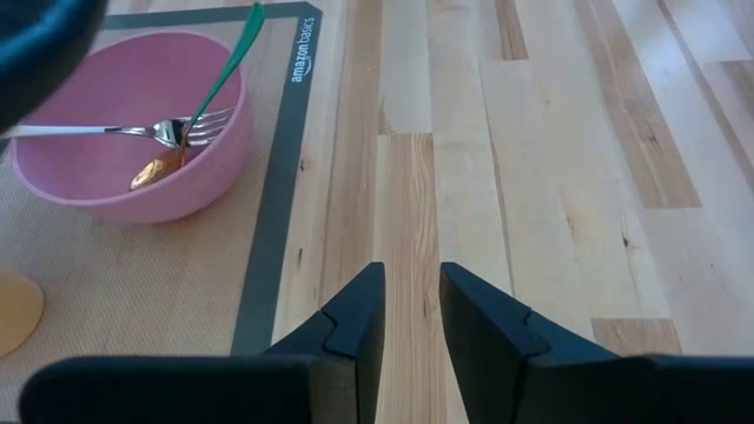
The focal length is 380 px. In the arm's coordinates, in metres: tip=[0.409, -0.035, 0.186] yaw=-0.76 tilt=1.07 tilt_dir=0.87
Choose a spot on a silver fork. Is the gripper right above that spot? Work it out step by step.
Silver fork: at (118, 130)
Spot straight below the gripper: (425, 411)
Error right in the picture ≈ -0.205 m
Error up in the picture ≈ 0.166 m
Picture right, in the arm's axes = (cos(yaw), sin(yaw)) = (cos(-0.76), sin(-0.76)) = (0.725, -0.689)
Picture up, in the arm's axes = (-sin(yaw), cos(yaw)) = (0.689, 0.725)
Move = error right · picture right + error up · picture up = -0.205 · (0.725, -0.689) + 0.166 · (0.689, 0.725) = (-0.034, 0.262) m
New position = tip + move = (0.409, -0.035) + (-0.034, 0.262) = (0.375, 0.227) m
Distance to move = √((-0.034)² + 0.262²) = 0.264 m
Lined up (within 0.02 m)? 0.264 ≥ 0.02, so no
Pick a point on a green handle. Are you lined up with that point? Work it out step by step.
Green handle: at (230, 65)
Spot straight below the gripper: (425, 411)
Error right in the picture ≈ -0.115 m
Error up in the picture ≈ 0.188 m
Picture right, in the arm's axes = (cos(yaw), sin(yaw)) = (cos(-0.76), sin(-0.76)) = (0.725, -0.689)
Picture up, in the arm's axes = (-sin(yaw), cos(yaw)) = (0.689, 0.725)
Move = error right · picture right + error up · picture up = -0.115 · (0.725, -0.689) + 0.188 · (0.689, 0.725) = (0.046, 0.216) m
New position = tip + move = (0.409, -0.035) + (0.046, 0.216) = (0.455, 0.181) m
Distance to move = √(0.046² + 0.216²) = 0.221 m
Lined up (within 0.02 m)? 0.221 ≥ 0.02, so no
